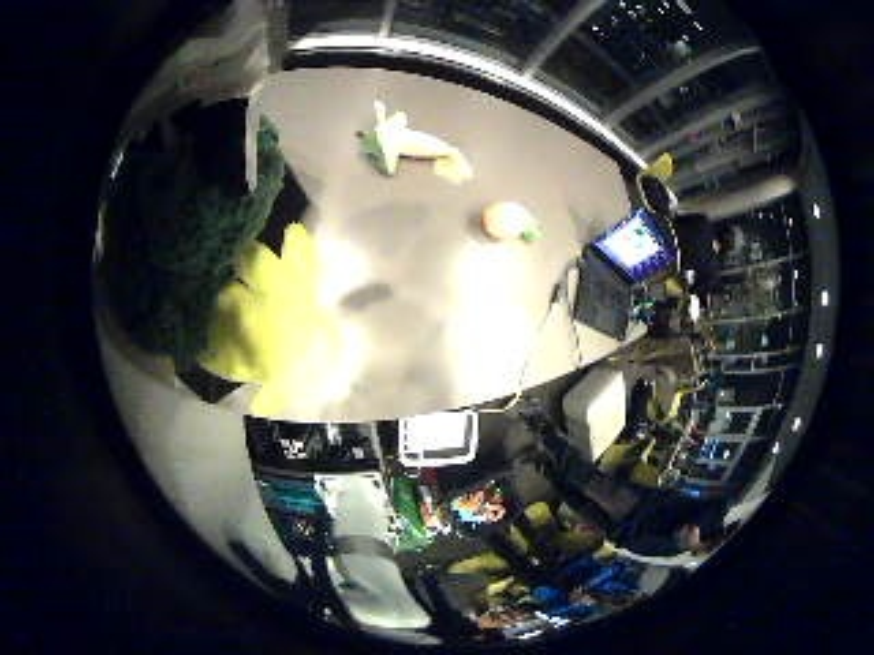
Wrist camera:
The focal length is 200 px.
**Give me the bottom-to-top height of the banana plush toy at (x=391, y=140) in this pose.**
58 mm.

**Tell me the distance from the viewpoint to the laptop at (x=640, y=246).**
557 mm.

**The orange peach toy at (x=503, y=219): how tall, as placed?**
83 mm.

